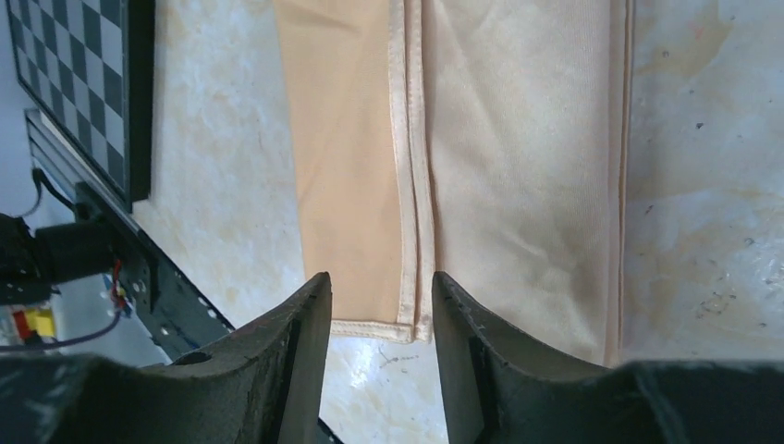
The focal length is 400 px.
**What's the sideways correction so the jaws line up with the cloth seen at (459, 101)? No need to be exact. Spell it out.**
right: three centimetres

**Estimate depth: the cloth seen at (459, 101). No need to be exact. Spell it out.**
sixteen centimetres

